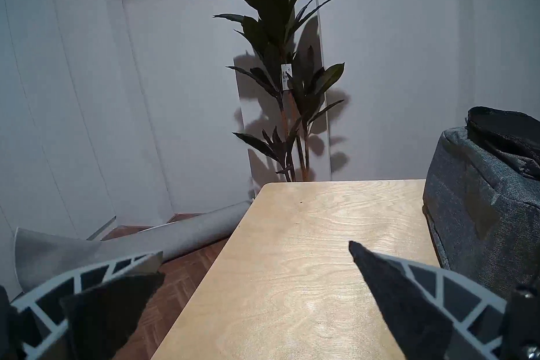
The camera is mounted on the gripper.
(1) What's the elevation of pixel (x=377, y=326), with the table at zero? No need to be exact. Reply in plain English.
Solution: Pixel (x=377, y=326) is 0.00 metres above the table.
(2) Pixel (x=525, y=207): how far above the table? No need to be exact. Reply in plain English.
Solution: Measured up from the table, pixel (x=525, y=207) is at 0.15 metres.
